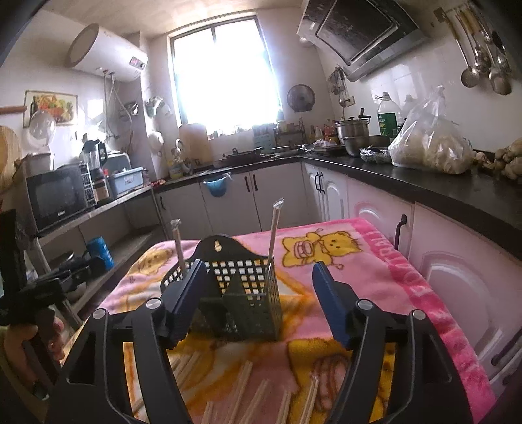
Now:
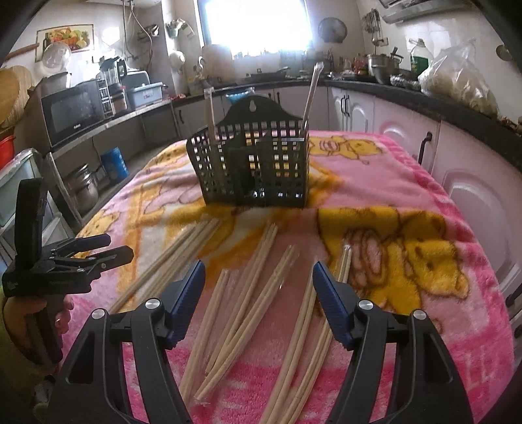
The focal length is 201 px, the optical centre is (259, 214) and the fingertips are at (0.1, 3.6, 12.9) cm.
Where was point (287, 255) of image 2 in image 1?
[262, 389]
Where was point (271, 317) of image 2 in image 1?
out of view
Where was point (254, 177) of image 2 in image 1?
[227, 317]
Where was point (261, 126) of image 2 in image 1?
[228, 264]
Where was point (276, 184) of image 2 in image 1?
[247, 325]
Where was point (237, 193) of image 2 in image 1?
[214, 328]
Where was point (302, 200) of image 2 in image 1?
[273, 335]
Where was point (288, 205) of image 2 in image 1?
[261, 339]
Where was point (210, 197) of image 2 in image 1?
[191, 328]
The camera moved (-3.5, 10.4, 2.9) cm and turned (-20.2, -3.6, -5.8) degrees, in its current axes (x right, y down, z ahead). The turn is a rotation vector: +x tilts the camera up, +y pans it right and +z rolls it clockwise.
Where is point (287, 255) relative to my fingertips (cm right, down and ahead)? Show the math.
In image 1: (262, 389)
Lens distortion: too large to triangulate
Depth by eye ≈ 22.8 cm
Right of the camera = (x - centre x) * depth / focal length = (287 - 259) * 22.8 / 201 = 3.2 cm
Down from the camera = (y - centre y) * depth / focal length = (255 - 214) * 22.8 / 201 = 4.7 cm
From the fingertips = (right, down, depth) - fingertips = (3.2, 4.7, 22.8) - (0.1, 3.6, 12.9) = (3.1, 1.1, 9.9) cm
If I closed now, would that point be between the fingertips? no
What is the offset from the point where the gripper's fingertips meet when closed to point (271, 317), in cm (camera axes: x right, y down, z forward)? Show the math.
In image 1: out of view, so can't triangulate
Depth by eye ≈ 17.1 cm
Right of the camera ≈ 1.1 cm
Down from the camera ≈ 9.6 cm
From the fingertips = (right, down, depth) - fingertips = (1.1, 9.6, 17.1) - (0.1, 3.6, 12.9) = (1.0, 6.0, 4.2) cm
If I closed now, would that point be between the fingertips? no
